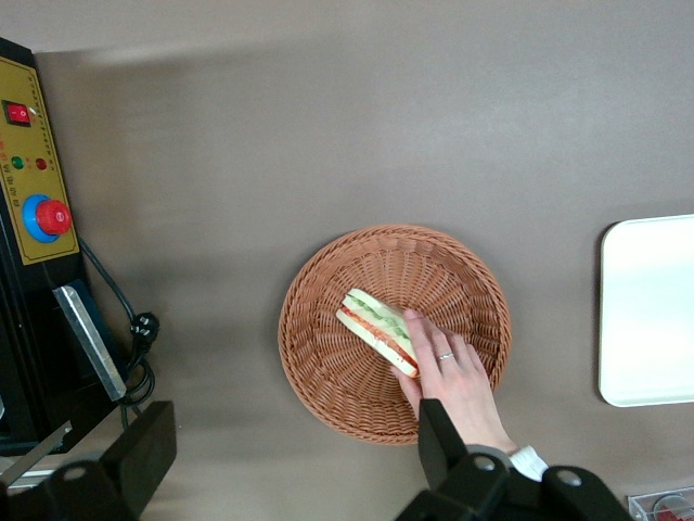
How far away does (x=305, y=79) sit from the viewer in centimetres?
52.7

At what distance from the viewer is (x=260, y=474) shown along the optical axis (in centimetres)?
63.9

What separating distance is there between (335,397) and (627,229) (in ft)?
1.47

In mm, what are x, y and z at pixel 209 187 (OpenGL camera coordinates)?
(-186, 105, -557)

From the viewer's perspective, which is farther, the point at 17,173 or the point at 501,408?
the point at 501,408

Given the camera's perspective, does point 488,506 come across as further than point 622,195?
No

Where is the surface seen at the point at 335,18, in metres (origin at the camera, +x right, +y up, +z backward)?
(-0.018, 0.303, -0.513)

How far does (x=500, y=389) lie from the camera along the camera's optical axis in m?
0.60

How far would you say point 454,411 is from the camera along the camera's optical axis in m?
0.45

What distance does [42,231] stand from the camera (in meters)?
0.49

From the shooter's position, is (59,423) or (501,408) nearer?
(59,423)

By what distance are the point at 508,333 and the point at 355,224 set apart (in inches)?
9.47

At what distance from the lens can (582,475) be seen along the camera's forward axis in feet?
0.32

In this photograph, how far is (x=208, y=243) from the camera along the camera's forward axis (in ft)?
1.88

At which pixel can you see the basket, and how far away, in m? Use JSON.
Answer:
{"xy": [326, 370], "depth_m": 0.586}

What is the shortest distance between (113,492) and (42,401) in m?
0.49

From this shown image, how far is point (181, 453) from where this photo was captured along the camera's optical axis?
636 mm

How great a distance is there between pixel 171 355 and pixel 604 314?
0.61 metres
